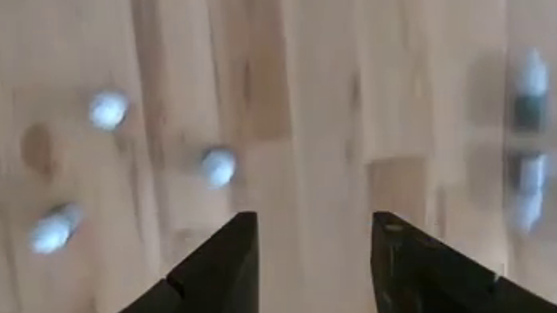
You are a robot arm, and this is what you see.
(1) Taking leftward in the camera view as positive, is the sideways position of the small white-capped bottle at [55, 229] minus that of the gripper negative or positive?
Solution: Positive.
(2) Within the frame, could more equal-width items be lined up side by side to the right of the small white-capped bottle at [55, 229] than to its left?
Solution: Yes.
